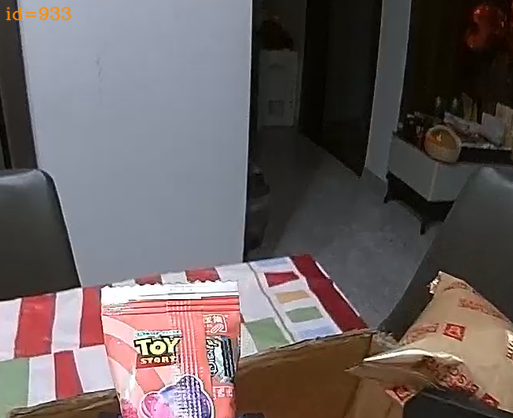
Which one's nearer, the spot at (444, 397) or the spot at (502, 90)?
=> The spot at (444, 397).
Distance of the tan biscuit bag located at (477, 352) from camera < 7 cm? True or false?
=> False.
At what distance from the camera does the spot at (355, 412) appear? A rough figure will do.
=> Roughly 32 cm.
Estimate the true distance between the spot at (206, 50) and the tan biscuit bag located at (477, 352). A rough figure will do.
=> Roughly 122 cm.
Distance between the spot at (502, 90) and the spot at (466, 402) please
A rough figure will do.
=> Roughly 268 cm.
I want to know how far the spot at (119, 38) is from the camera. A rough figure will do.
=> Roughly 114 cm.
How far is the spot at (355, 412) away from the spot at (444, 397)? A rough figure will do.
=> Roughly 23 cm.
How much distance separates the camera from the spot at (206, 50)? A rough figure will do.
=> Roughly 124 cm.
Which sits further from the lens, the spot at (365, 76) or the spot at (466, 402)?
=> The spot at (365, 76).
